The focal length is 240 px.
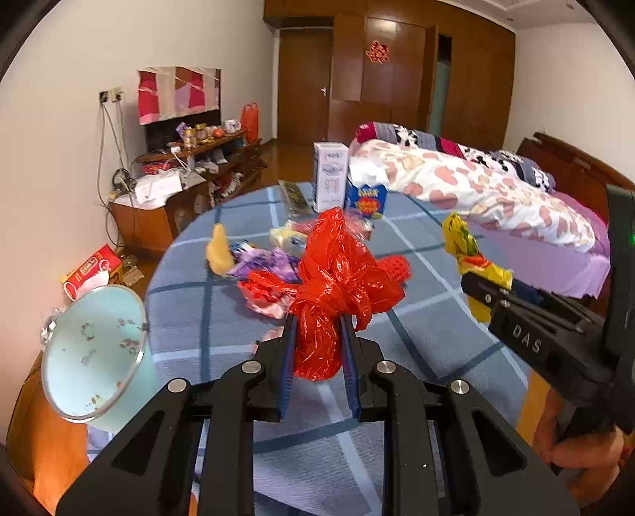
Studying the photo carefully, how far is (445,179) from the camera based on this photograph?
0.832 metres

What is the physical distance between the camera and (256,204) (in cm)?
47.2

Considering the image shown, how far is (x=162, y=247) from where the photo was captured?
117.1 cm

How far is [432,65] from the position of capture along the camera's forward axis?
6.958 feet

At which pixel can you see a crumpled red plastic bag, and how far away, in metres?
(337, 278), 0.125 metres

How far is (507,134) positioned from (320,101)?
304.9 cm

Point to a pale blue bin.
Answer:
(95, 349)

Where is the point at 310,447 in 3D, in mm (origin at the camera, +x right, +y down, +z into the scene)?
(-6, 145, 150)

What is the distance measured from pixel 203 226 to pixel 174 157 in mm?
1091

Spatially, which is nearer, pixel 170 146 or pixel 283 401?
pixel 283 401

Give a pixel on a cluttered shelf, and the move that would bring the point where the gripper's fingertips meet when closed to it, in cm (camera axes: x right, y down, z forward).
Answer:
(191, 159), offset (-72.5, -61.7, 105.0)

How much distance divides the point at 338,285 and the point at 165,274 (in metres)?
0.287

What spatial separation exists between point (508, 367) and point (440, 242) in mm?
257

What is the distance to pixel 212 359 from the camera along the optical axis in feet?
0.688

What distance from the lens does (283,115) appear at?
3552mm

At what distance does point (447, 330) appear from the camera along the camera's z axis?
25.4cm

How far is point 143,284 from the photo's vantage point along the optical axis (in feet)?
3.530

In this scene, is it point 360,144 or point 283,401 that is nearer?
point 283,401

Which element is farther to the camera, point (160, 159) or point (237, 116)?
point (237, 116)

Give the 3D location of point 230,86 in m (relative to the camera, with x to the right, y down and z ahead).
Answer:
(-0.960, -1.919, 2.068)
